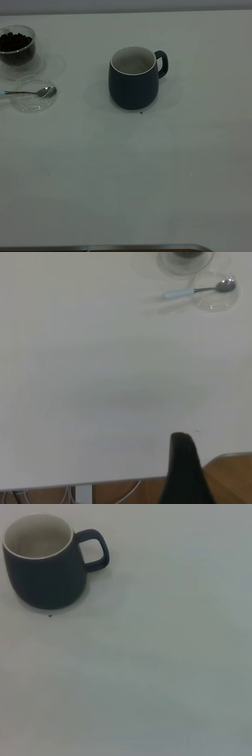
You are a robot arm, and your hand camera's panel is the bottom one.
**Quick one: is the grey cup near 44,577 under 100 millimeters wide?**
No

